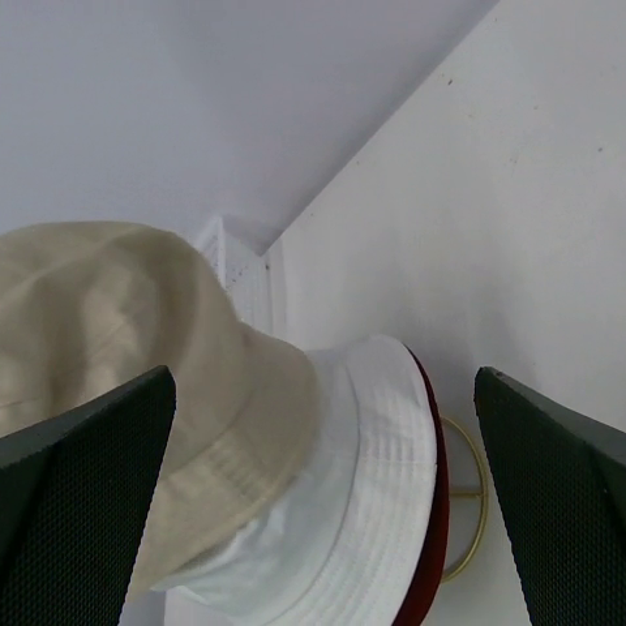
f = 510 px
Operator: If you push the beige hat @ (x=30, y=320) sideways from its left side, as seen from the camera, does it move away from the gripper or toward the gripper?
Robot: Toward the gripper
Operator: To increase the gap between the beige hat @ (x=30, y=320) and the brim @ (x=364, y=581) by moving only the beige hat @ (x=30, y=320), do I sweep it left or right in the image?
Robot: Left
